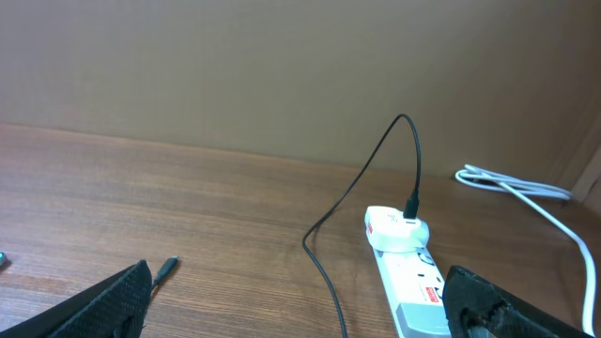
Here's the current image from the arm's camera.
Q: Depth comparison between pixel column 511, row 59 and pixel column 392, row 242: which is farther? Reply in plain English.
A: pixel column 511, row 59
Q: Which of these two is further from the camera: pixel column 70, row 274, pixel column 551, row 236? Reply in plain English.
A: Pixel column 551, row 236 is further away.
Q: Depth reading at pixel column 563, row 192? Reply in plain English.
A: Somewhere near 57.5 centimeters.
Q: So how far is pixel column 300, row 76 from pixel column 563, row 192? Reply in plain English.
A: Best guess: 54.9 centimeters.
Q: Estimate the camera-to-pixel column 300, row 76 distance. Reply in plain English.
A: Depth: 56.7 centimeters.
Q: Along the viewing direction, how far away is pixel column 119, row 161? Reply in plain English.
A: 54.5 centimeters from the camera.
